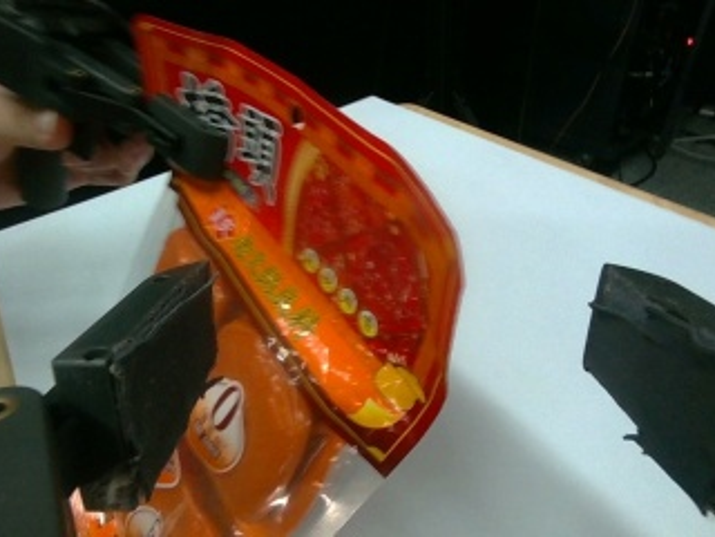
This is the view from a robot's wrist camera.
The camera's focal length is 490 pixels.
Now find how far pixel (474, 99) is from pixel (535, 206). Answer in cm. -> 132.5 centimetres.
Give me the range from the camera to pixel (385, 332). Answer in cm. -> 16.7 centimetres.
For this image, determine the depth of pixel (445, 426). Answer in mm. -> 279 millimetres.
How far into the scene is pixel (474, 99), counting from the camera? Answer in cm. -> 164.1 centimetres.
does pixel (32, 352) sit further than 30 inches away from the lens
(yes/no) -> No.
